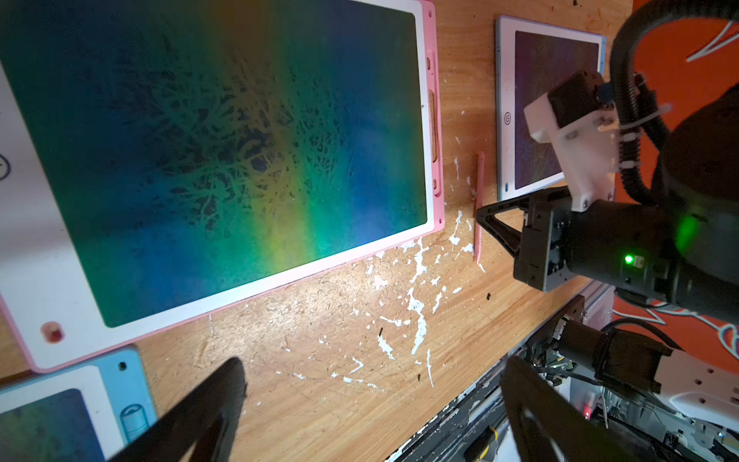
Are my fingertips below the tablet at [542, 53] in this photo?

Yes.

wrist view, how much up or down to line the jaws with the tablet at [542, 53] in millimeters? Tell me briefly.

Around 120 mm up, I think.

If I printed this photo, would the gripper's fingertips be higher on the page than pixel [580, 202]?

No.

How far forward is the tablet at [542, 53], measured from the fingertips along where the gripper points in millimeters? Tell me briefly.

310 mm more.

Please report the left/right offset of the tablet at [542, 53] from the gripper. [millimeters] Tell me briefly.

Should be 209 mm right.

